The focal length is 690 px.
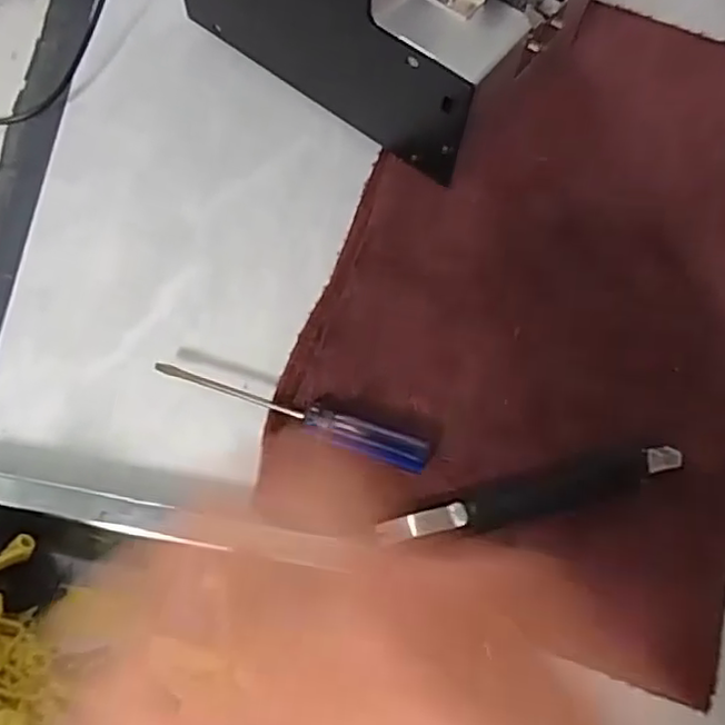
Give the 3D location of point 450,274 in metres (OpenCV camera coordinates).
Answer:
(0.042, -0.044, 0.326)

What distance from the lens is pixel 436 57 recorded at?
27.7 cm

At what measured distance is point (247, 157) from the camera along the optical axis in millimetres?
352

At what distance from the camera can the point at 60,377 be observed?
0.310 metres

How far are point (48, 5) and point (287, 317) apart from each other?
24.3 centimetres

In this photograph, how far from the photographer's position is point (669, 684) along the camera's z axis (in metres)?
0.281

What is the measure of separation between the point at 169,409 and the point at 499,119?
218 millimetres

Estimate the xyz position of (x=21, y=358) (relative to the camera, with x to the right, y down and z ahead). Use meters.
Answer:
(-0.151, -0.004, 0.311)

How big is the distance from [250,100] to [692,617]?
12.41 inches

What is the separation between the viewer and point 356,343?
0.310 m

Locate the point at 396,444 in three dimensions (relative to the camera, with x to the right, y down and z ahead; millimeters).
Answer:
(14, 32, 291)

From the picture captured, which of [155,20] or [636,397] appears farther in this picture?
[155,20]

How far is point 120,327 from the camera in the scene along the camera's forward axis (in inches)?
12.51

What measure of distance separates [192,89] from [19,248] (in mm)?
123

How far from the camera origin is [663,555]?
29.4 cm

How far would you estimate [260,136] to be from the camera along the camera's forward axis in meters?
0.354

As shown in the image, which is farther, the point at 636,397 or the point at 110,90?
the point at 110,90

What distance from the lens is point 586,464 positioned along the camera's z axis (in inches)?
11.96

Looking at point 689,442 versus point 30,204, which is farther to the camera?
point 30,204

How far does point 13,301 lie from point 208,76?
15.6 cm

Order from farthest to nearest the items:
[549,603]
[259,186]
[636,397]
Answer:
[259,186] > [636,397] > [549,603]

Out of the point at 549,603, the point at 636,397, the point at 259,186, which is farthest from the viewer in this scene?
the point at 259,186

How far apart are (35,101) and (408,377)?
0.802ft
